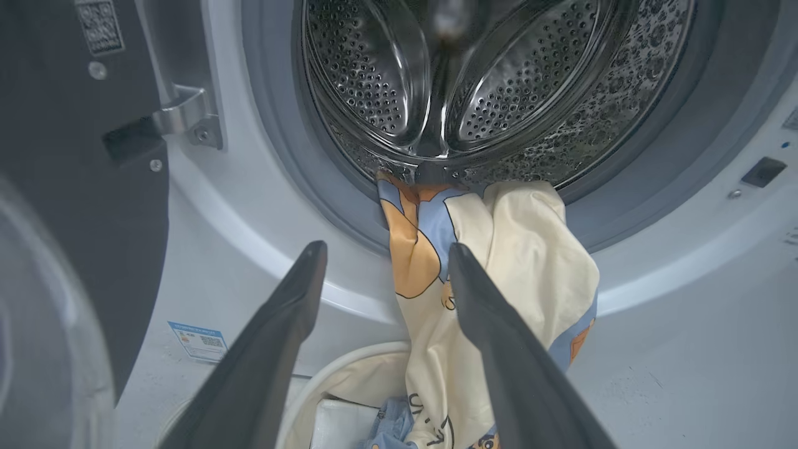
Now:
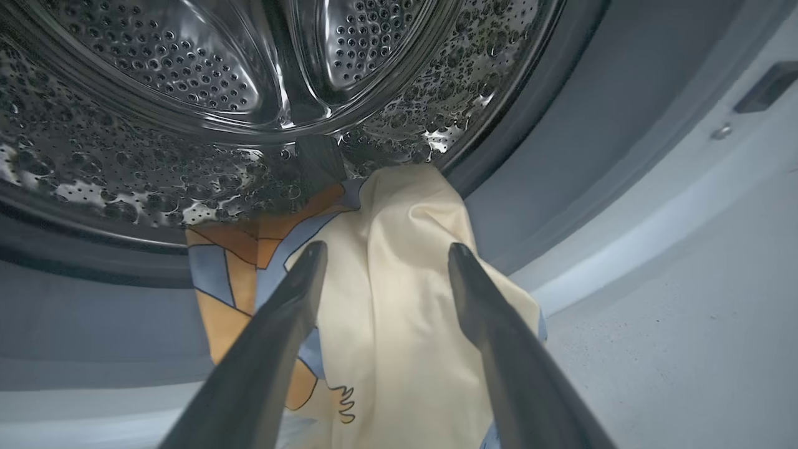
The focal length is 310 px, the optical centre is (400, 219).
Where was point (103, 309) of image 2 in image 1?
[349, 186]
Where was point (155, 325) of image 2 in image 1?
[367, 209]
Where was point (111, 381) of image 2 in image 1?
[342, 224]
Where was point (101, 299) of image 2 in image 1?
[349, 181]
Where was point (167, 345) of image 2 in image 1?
[371, 222]
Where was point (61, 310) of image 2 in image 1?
[336, 173]
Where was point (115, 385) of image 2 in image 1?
[343, 228]
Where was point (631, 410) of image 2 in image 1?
out of view
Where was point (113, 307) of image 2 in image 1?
[352, 188]
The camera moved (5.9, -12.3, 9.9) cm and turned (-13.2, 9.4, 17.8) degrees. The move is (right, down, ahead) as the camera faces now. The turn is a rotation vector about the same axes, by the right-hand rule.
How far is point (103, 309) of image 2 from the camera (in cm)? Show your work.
Same point in image 1: (349, 186)
Lens distortion: too large to triangulate
Depth by eye ≈ 16.9 cm
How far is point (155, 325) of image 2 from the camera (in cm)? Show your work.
Same point in image 1: (367, 209)
Lens distortion: too large to triangulate
Depth by eye ≈ 18.3 cm
